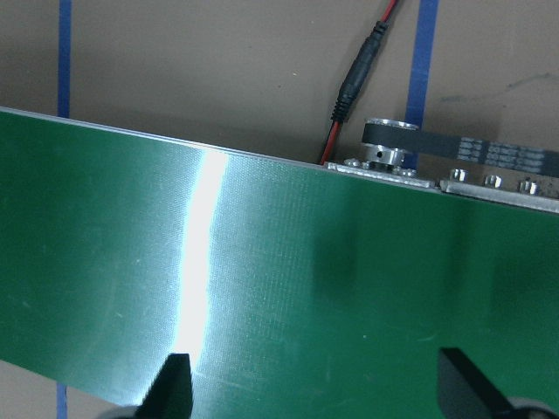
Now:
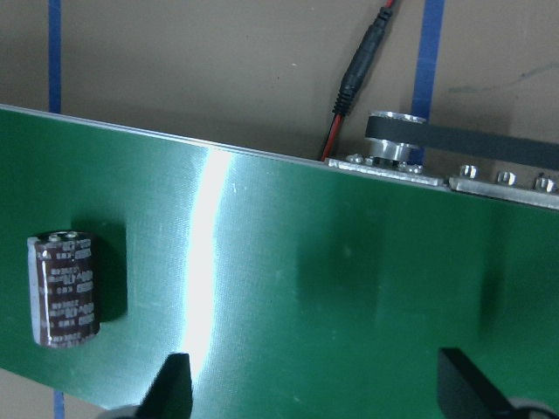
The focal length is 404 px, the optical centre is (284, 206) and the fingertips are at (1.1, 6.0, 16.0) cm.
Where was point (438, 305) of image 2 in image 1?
[433, 303]
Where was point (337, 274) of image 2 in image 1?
[336, 272]
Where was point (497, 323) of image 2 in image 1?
[489, 320]
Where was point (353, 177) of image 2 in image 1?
[351, 179]
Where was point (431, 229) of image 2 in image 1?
[423, 228]
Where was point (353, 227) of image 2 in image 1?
[351, 226]
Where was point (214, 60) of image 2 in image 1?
[218, 68]
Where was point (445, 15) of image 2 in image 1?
[437, 29]
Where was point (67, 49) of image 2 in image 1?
[76, 56]
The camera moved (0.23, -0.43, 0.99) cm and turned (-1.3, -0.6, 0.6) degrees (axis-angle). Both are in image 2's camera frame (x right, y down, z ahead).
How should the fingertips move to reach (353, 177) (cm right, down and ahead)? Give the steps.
Same point in image 1: (351, 179)
Lens distortion: small
Without the rotation = (351, 179) rotated by (1.3, 0.6, -0.6) degrees = (355, 169)
Disparity in y = 169 - 177 = -8 px, too small to triangulate
Depth ≈ 16.9 cm
Right of the camera = (x - centre x) × depth / focal length = (353 - 284) × 16.9 / 404 = 2.9 cm
Down from the camera = (y - centre y) × depth / focal length = (177 - 206) × 16.9 / 404 = -1.2 cm
Offset = (right, down, depth) - fingertips = (2.9, -1.2, 16.9) - (1.1, 6.0, 16.0) = (1.8, -7.2, 0.9) cm
Between the fingers? no
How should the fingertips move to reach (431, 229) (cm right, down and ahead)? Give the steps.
Same point in image 1: (423, 228)
Lens distortion: small
Without the rotation = (423, 228) rotated by (1.3, 0.6, -0.6) degrees = (428, 217)
Disparity in y = 217 - 229 = -12 px
Pixels from centre = 217 - 206 = 11 px
Depth = (focal length × move down - pixels from centre × move ahead) / disparity = (404 × (-0.43) - 11 × 0.99) / (-12) = (-173.72 - 10.89) / (-12) = -184.61 / (-12) = 15.4 cm
Right of the camera = (x - centre x) × depth / focal length = (431 - 284) × 15.4 / 404 = 5.6 cm
Down from the camera = (y - centre y) × depth / focal length = (229 - 206) × 15.4 / 404 = 0.9 cm
Offset = (right, down, depth) - fingertips = (5.6, 0.9, 15.4) - (1.1, 6.0, 16.0) = (4.5, -5.1, -0.6) cm
Between the fingers? no
